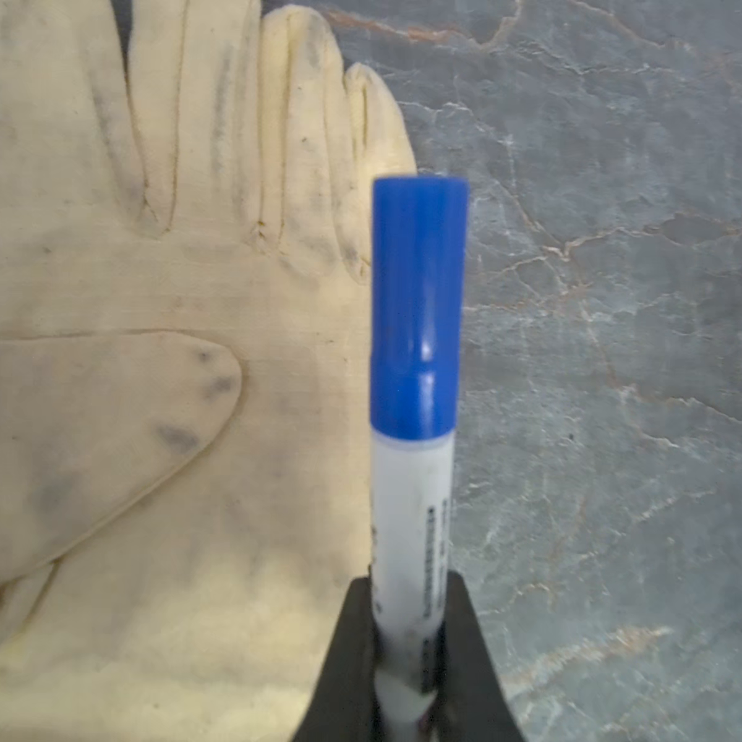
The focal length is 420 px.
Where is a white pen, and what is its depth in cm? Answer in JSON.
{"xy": [418, 207], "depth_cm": 5.0}
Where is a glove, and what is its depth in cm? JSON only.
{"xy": [151, 532], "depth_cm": 11.8}
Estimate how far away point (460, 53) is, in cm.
18.2
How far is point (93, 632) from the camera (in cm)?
11.1
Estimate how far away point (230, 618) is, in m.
0.12
